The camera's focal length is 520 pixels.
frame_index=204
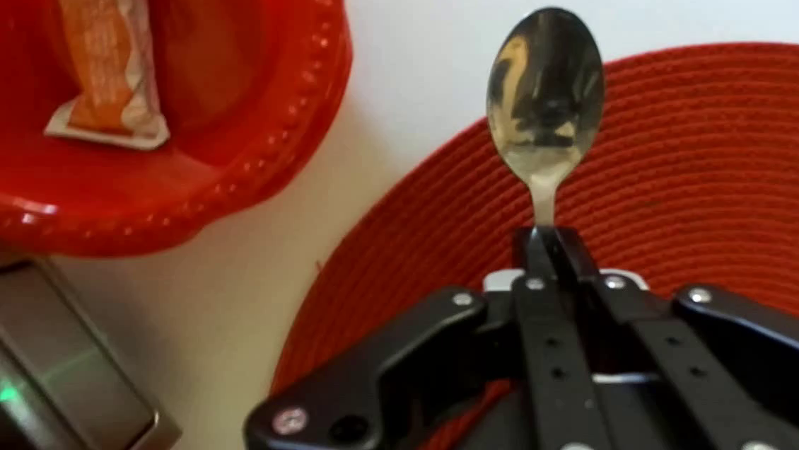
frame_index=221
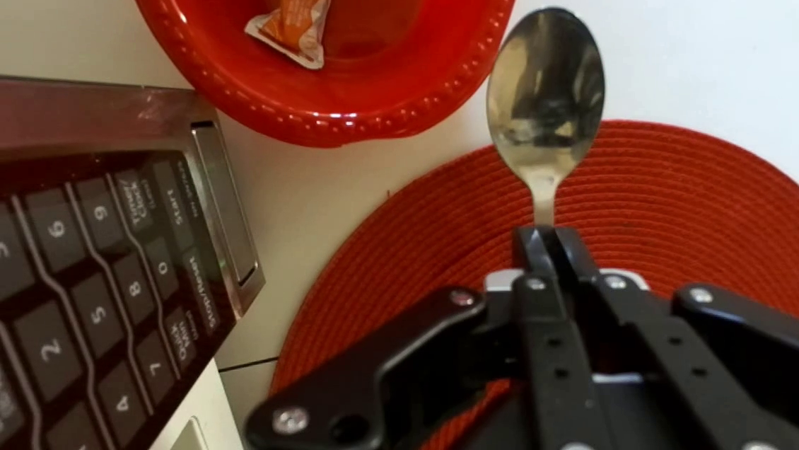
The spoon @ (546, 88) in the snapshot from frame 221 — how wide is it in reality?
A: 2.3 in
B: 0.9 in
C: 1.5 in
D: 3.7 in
C
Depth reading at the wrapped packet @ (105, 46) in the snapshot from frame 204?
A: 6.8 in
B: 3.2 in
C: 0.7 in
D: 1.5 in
A
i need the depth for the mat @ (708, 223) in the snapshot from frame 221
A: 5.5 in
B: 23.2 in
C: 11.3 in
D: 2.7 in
C
